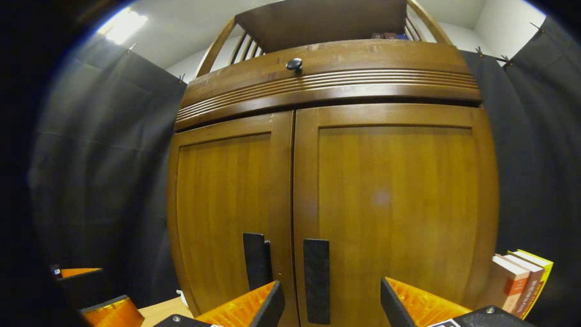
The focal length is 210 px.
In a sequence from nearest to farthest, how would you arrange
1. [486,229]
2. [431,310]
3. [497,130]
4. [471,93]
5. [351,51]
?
[431,310] → [486,229] → [471,93] → [351,51] → [497,130]

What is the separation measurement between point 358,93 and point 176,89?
1.33 meters

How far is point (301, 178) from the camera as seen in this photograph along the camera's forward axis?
0.912 ft

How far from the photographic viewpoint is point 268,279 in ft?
0.77

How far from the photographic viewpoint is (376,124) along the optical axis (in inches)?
9.94

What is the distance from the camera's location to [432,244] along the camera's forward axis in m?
0.20

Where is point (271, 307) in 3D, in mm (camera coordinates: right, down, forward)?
(-19, 109, 107)

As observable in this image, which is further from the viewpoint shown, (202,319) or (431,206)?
(431,206)

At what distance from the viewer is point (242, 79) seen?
1.198 ft

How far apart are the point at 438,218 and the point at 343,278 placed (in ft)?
0.52

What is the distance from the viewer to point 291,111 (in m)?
0.31

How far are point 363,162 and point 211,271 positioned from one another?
0.34 metres

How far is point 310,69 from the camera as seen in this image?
0.31 meters

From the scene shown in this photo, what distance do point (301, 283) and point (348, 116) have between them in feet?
0.92

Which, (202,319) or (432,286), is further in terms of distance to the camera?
(432,286)

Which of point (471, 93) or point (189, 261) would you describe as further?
point (189, 261)

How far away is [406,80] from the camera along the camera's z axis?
0.815ft

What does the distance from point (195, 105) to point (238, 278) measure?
15.60 inches

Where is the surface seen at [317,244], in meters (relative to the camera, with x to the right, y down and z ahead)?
(0.029, 0.108, 0.222)

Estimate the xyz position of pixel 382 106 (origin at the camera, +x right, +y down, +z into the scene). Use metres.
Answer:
(0.124, -0.094, 0.253)

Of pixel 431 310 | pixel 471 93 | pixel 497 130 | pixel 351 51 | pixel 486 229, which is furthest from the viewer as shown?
pixel 497 130

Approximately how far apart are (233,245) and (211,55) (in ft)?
1.89

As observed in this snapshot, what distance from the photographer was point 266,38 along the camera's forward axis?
70.3cm
